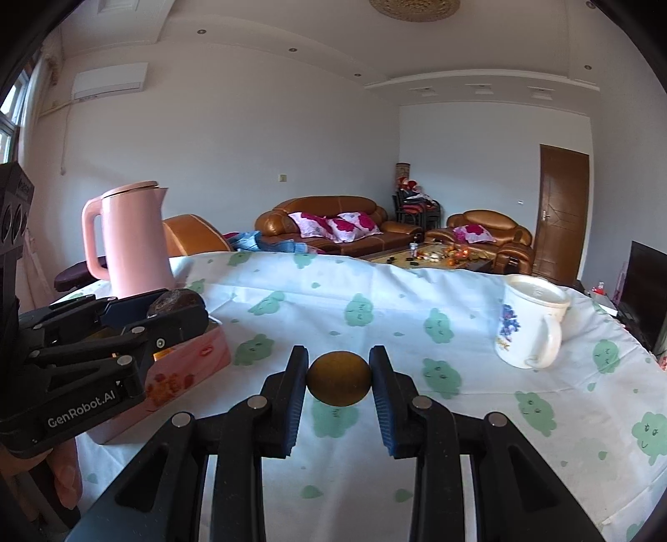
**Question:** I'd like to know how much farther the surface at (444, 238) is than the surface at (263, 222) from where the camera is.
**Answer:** 56 cm

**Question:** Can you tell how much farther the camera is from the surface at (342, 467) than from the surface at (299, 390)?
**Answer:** 6 cm

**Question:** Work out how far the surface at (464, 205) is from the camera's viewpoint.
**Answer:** 373 cm

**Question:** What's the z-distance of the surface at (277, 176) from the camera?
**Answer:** 278 cm

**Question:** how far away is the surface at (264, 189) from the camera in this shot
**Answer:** 271 cm

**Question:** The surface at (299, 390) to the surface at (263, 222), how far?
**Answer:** 274 cm

